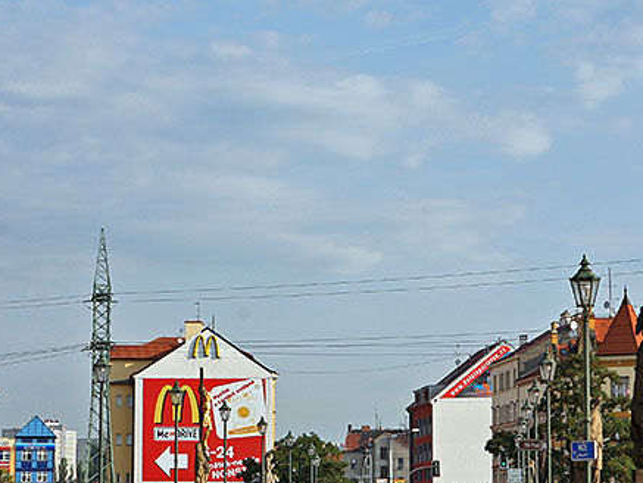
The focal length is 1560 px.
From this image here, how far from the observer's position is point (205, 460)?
63.0m

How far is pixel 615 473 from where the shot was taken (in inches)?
2209

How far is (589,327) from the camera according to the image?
112ft

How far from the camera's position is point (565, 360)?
62.5 meters

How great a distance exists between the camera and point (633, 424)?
76.0ft

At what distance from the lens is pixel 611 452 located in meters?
58.1

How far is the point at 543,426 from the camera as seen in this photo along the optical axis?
6855cm

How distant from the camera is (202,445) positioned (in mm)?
61921

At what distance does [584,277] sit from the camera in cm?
3003
